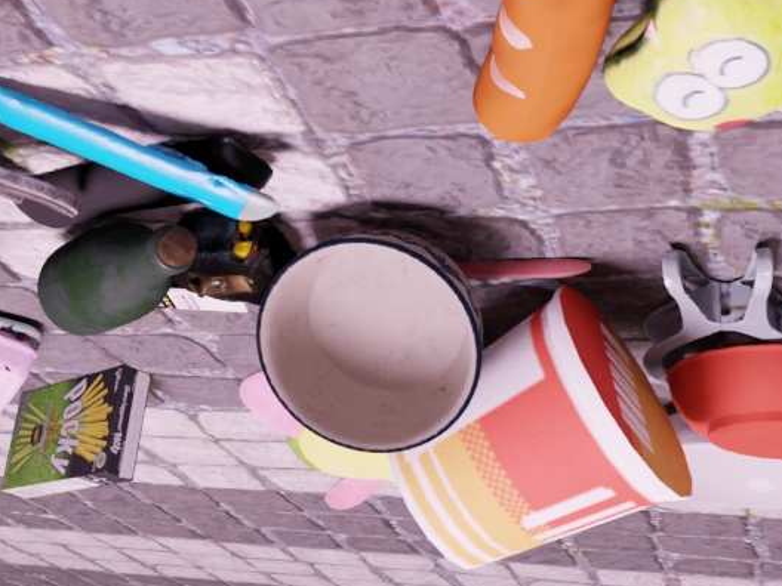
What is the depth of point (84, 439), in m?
1.018
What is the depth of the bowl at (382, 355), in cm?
70.5
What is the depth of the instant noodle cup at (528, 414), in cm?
73.1
